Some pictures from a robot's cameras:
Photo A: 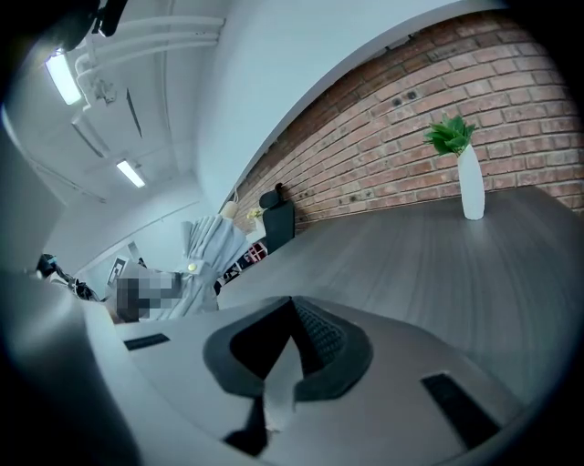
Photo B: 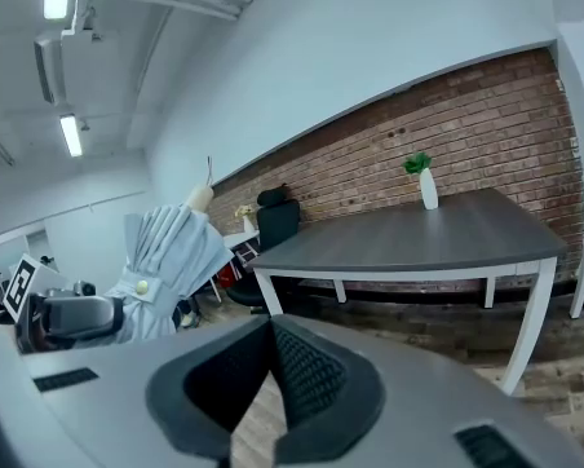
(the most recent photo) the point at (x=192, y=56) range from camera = 167.8 cm
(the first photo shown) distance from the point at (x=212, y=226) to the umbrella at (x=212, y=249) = 3.6 cm
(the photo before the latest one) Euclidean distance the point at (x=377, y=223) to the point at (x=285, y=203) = 67.1 cm
